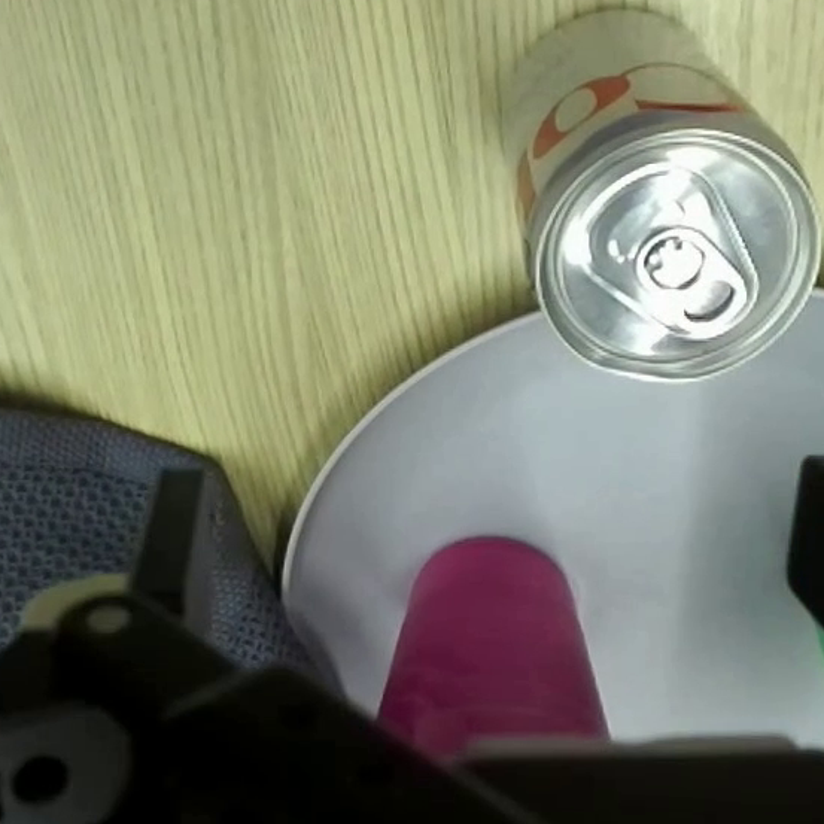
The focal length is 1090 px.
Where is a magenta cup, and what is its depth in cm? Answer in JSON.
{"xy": [495, 634], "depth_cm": 33.3}
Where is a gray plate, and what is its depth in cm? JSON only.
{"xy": [677, 483], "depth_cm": 36.2}
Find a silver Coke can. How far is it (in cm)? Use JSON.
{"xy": [668, 252], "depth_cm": 21.4}
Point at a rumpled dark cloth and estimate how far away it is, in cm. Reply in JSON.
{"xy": [3, 513], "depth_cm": 37.5}
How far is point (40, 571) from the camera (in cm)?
37.7
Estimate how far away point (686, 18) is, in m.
0.297
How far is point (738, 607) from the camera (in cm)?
38.3
